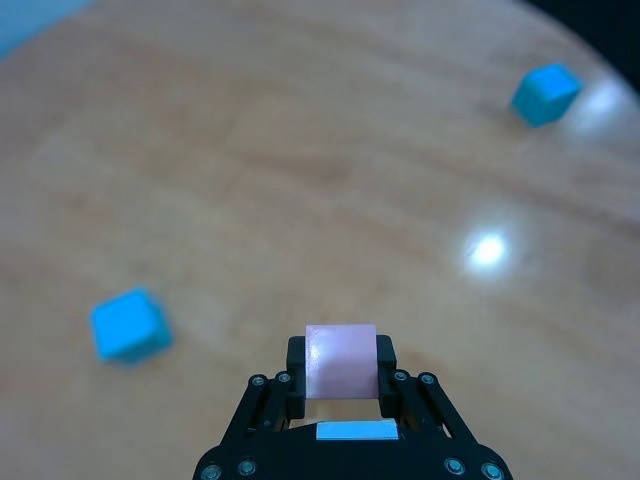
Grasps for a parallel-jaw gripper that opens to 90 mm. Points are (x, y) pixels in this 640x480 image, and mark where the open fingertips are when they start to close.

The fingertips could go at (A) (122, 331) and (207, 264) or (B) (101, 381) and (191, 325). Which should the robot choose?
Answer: B

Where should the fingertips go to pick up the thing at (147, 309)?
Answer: [[95, 353], [181, 310]]

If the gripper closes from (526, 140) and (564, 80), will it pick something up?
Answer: Yes

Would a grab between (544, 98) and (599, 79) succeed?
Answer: No

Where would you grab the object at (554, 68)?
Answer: [[512, 74], [568, 140]]

